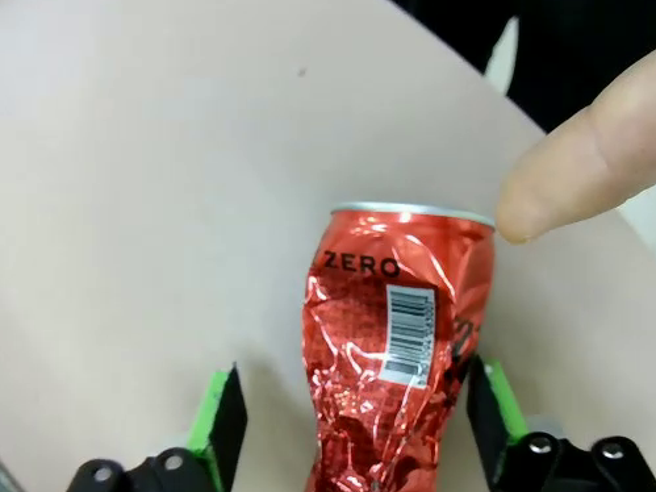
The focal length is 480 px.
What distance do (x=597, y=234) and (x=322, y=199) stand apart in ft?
0.336

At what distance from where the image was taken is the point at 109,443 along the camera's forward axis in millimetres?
171

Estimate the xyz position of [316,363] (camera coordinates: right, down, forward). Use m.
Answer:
(-0.003, 0.032, 0.128)

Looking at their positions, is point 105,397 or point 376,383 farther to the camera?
point 105,397

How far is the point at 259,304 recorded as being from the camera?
170 millimetres

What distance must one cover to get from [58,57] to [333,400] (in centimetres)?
19.3

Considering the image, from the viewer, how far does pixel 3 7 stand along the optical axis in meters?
0.198

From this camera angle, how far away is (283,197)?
0.172 m

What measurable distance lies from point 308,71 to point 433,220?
0.291 ft

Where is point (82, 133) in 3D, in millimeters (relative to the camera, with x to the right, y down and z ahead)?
(-105, -48, 183)

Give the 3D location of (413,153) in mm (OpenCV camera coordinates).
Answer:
(30, -33, 168)

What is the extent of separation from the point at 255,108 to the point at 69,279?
0.337 feet

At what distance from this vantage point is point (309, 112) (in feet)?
0.568

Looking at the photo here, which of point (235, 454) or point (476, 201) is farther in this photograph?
point (476, 201)

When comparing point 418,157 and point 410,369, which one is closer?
point 410,369

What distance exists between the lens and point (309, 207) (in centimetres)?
17.0

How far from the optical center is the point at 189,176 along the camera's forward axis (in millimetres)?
176

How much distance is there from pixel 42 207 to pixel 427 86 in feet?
0.545

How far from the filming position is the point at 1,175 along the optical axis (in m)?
0.187

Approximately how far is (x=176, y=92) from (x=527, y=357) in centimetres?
16.7

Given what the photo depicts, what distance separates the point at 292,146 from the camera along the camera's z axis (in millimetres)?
173
